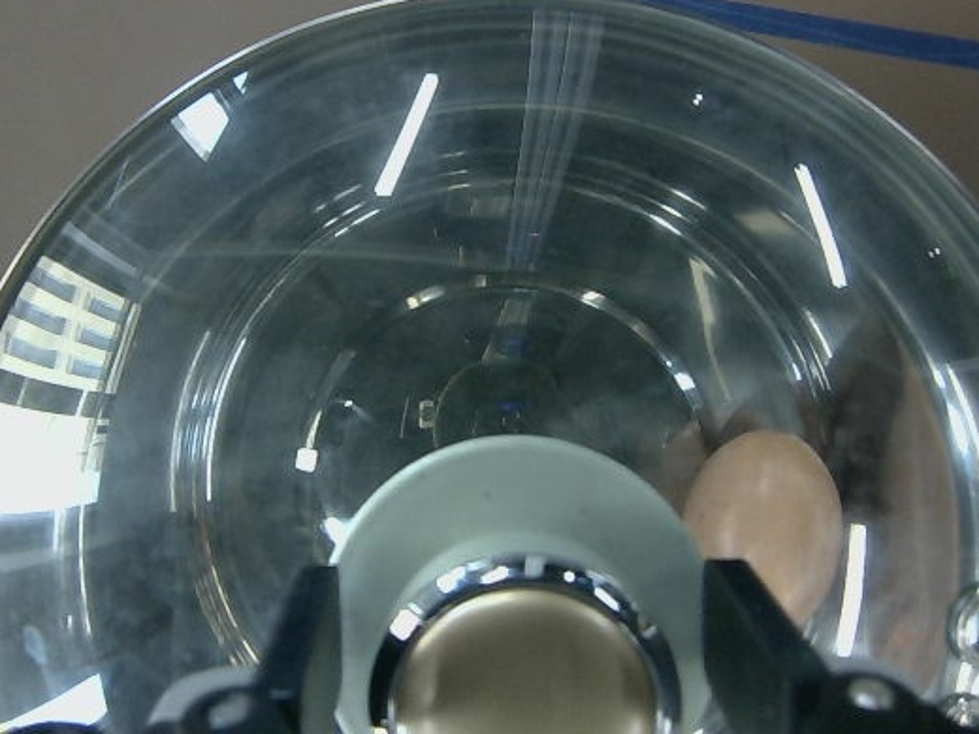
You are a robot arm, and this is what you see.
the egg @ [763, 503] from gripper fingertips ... 11.1 centimeters
